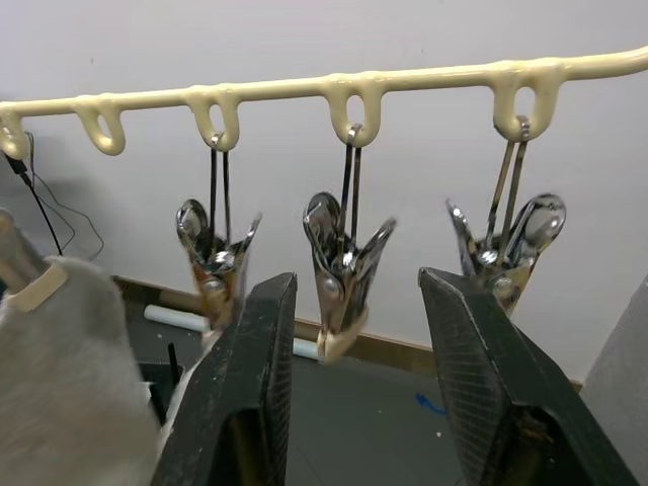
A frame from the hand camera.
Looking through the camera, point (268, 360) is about 6.8 centimeters away.
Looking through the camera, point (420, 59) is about 70.0 centimeters away.
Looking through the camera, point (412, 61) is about 70.6 centimeters away.
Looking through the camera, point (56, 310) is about 19.7 centimeters away.
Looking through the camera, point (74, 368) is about 19.8 centimeters away.
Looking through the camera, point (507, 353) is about 6.8 centimeters away.
